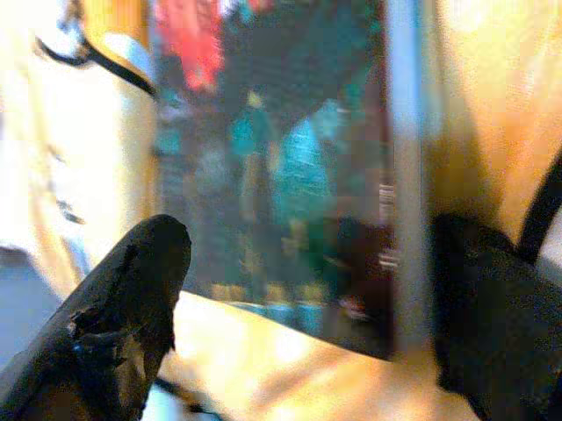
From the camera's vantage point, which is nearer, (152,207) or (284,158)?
(284,158)

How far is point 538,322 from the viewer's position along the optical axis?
0.061 m

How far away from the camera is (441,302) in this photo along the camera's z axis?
8.5 cm

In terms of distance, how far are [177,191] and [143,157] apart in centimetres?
4.5

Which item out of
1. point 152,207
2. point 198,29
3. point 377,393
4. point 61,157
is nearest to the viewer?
point 377,393

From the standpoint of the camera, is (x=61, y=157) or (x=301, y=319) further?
(x=61, y=157)

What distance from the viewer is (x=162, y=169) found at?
0.572ft

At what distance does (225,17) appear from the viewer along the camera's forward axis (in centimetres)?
13.3

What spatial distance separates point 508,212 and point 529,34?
39 mm

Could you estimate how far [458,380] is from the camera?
7.8cm

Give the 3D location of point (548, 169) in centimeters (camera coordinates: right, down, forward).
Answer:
(5.9, -0.8, 7.9)

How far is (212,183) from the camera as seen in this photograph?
140 mm

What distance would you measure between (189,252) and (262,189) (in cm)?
3.3

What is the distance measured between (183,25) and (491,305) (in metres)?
0.156

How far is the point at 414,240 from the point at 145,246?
61 millimetres

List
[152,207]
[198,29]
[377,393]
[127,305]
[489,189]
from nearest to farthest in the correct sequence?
1. [127,305]
2. [489,189]
3. [377,393]
4. [198,29]
5. [152,207]

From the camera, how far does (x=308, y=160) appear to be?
10.3cm

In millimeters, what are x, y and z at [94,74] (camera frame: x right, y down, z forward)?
(-103, -74, 196)

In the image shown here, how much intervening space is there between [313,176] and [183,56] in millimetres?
96

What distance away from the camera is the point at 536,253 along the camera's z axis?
0.267 feet

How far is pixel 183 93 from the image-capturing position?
16.0 cm

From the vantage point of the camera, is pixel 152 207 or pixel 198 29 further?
pixel 152 207

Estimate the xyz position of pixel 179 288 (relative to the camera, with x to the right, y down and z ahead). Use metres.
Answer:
(-0.026, 0.021, 0.092)
